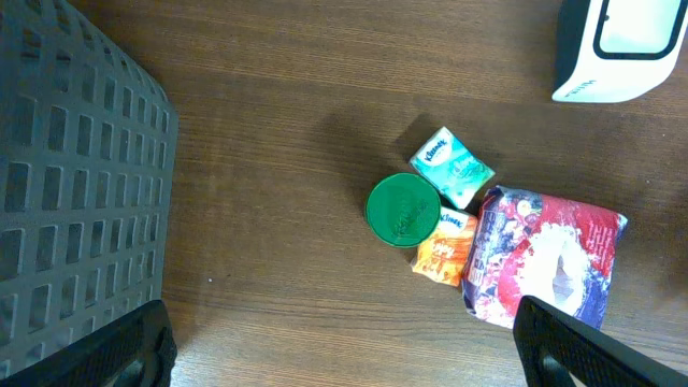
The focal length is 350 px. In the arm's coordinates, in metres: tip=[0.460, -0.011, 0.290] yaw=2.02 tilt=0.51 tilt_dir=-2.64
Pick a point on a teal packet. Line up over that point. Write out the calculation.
Teal packet: pixel (443, 161)
Going straight down, the gripper lands at: (352, 237)
Offset right in the picture: about 0.092 m
Offset up in the picture: about 0.081 m
Picture right, in the arm's axes = (cos(yaw), sin(yaw)) = (cos(2.02), sin(2.02)) = (-0.434, 0.901)
Picture up, in the arm's axes = (-sin(yaw), cos(yaw)) = (-0.901, -0.434)
Move = offset right * picture right + offset up * picture up = 0.092 * (-0.434, 0.901) + 0.081 * (-0.901, -0.434) = (-0.113, 0.048) m
Goal = tip + move = (0.460, -0.011) + (-0.113, 0.048) = (0.347, 0.037) m
Length of the move = sqrt((-0.113)^2 + 0.048^2) = 0.123 m
Lined up before the move (within 0.02 m)? 0.123 >= 0.02, so no
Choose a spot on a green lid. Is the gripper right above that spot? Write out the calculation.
Green lid: pixel (402, 208)
Going straight down, the gripper lands at: (352, 237)
Offset right in the picture: about 0.044 m
Offset up in the picture: about 0.032 m
Picture right, in the arm's axes = (cos(yaw), sin(yaw)) = (cos(2.02), sin(2.02)) = (-0.434, 0.901)
Picture up, in the arm's axes = (-sin(yaw), cos(yaw)) = (-0.901, -0.434)
Move = offset right * picture right + offset up * picture up = 0.044 * (-0.434, 0.901) + 0.032 * (-0.901, -0.434) = (-0.048, 0.026) m
Goal = tip + move = (0.460, -0.011) + (-0.048, 0.026) = (0.412, 0.015) m
Length of the move = sqrt((-0.048)^2 + 0.026^2) = 0.055 m
Lined up (within 0.02 m)? 0.055 >= 0.02, so no
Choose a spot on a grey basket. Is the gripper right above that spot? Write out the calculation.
Grey basket: pixel (89, 125)
Going straight down, the gripper lands at: (352, 237)
Offset right in the picture: about -0.188 m
Offset up in the picture: about 0.089 m
Picture right, in the arm's axes = (cos(yaw), sin(yaw)) = (cos(2.02), sin(2.02)) = (-0.434, 0.901)
Picture up, in the arm's axes = (-sin(yaw), cos(yaw)) = (-0.901, -0.434)
Move = offset right * picture right + offset up * picture up = -0.188 * (-0.434, 0.901) + 0.089 * (-0.901, -0.434) = (0.001, -0.208) m
Goal = tip + move = (0.460, -0.011) + (0.001, -0.208) = (0.461, -0.219) m
Length of the move = sqrt(0.001^2 + (-0.208)^2) = 0.208 m
Lined up (within 0.02 m)? 0.208 >= 0.02, so no
